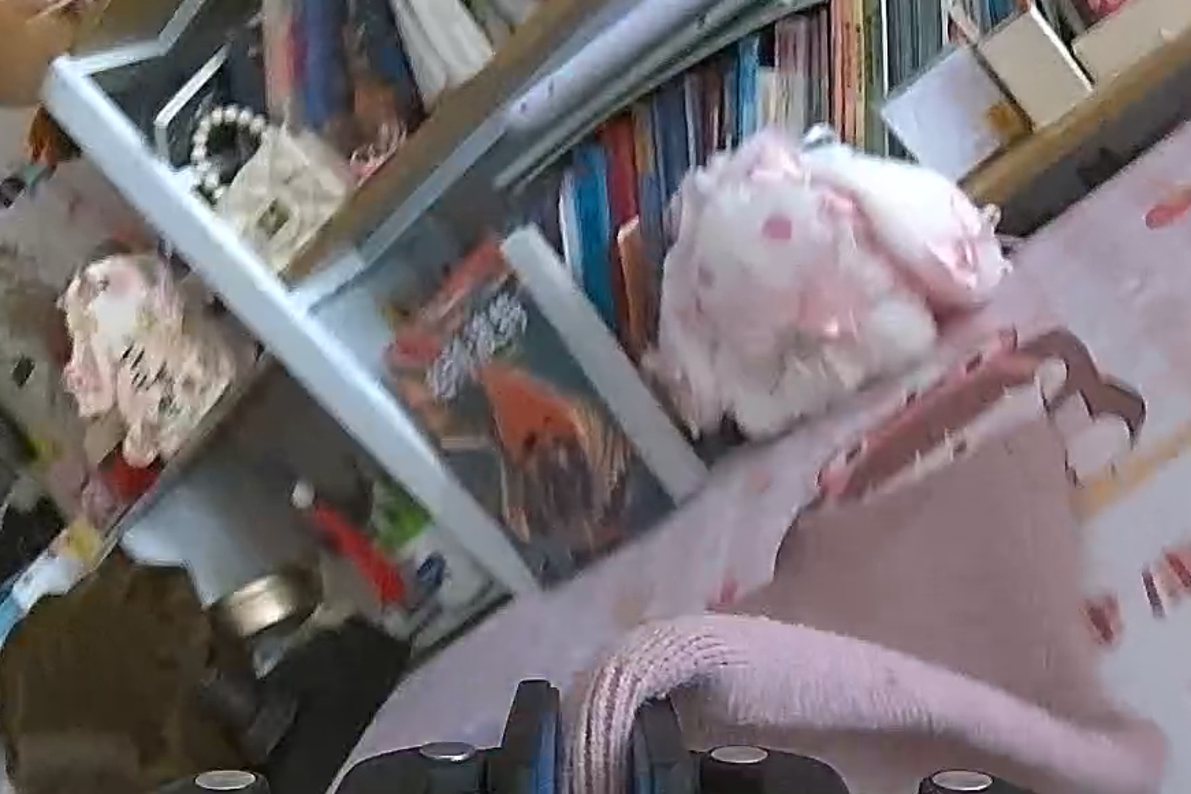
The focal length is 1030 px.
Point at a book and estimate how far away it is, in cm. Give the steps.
Location: (498, 388)
Opposite edges: (448, 278), (610, 548)
Apparent size = √((610 − 448)² + (548 − 278)²) = 315 px
Physical size ≈ 23.3 cm
Distance = focal length × physical size / apparent size = 1030 × 23.3 / 315 = 76.2 cm
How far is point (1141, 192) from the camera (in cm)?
52.8
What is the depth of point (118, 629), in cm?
88.9
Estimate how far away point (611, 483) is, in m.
0.733
